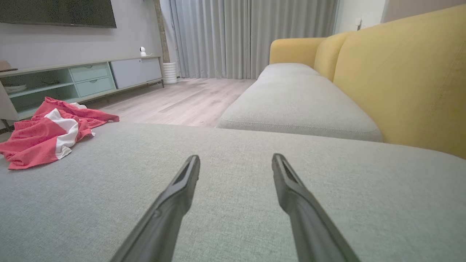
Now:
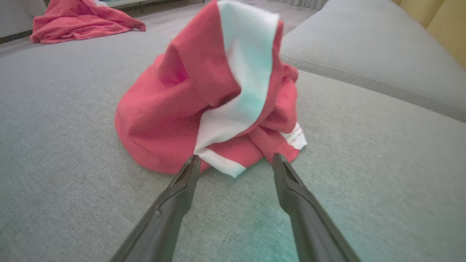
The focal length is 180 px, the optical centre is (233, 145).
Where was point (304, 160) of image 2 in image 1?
[236, 182]
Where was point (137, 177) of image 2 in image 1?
[133, 214]
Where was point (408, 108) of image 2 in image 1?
[306, 139]
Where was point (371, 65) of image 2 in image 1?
[289, 116]
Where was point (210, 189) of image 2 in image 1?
hidden
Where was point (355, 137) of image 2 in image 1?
[267, 163]
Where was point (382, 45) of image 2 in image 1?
[294, 102]
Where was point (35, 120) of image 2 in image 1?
[47, 197]
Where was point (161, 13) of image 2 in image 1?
[126, 101]
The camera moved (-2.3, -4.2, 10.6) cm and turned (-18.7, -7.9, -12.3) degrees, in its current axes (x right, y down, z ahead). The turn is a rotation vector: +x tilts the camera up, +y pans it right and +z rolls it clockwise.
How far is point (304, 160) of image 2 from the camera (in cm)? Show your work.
Match in image 1: (236, 182)
Lens distortion: small
Corrected for the turn = (236, 182) rotated by (18.7, 7.9, 12.3) degrees = (259, 126)
Disparity in x = 259 - 304 = -45 px
Pixels from centre = 259 - 233 = 26 px
Depth = (focal length × move right - pixels from centre × move ahead) / disparity = (180 × (-2.3) - 26 × 10.6) / (-45) = (-414 - 275.6) / (-45) = -689.6 / (-45) = 15.3 cm
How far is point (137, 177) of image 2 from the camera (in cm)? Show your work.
Match in image 1: (133, 214)
Lens distortion: small
Corrected for the turn = (133, 214) rotated by (18.7, 7.9, 12.3) degrees = (162, 133)
Disparity in y = 133 - 177 = -44 px
Pixels from centre = 133 - 145 = -12 px
Depth = (focal length × move down - pixels from centre × move ahead) / disparity = (180 × (-4.2) - (-12) × 10.6) / (-44) = (-756 - (-127.2)) / (-44) = -628.8 / (-44) = 14.3 cm
